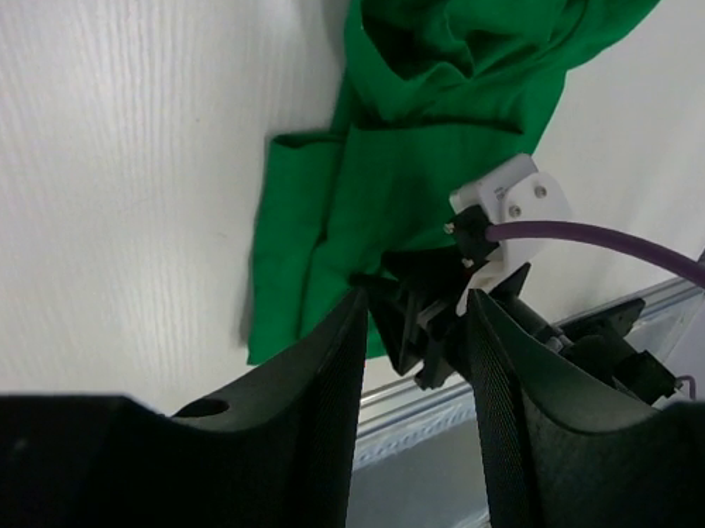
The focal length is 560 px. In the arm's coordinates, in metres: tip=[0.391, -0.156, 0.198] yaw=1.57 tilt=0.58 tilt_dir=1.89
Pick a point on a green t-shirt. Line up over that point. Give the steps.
Green t-shirt: pixel (470, 40)
Where the gripper would land: (218, 53)
Offset right in the image ~ 0.132 m
Offset up in the image ~ -0.013 m, ignoring height (the point only appears above the landing spot because of the viewpoint)
Image right, in the arm's axes = (cos(yaw), sin(yaw)) = (cos(1.57), sin(1.57)) = (0.001, 1.000)
Image up, in the arm's axes = (-sin(yaw), cos(yaw)) = (-1.000, 0.001)
Move = offset right * image right + offset up * image up = 0.132 * (0.001, 1.000) + (-0.013) * (-1.000, 0.001) = (0.013, 0.132) m
Goal = tip + move = (0.391, -0.156) + (0.013, 0.132) = (0.404, -0.024) m
Length of the move = sqrt(0.013**2 + 0.132**2) = 0.133 m
Lined up to begin with (within 0.02 m)? 0.133 >= 0.02, so no
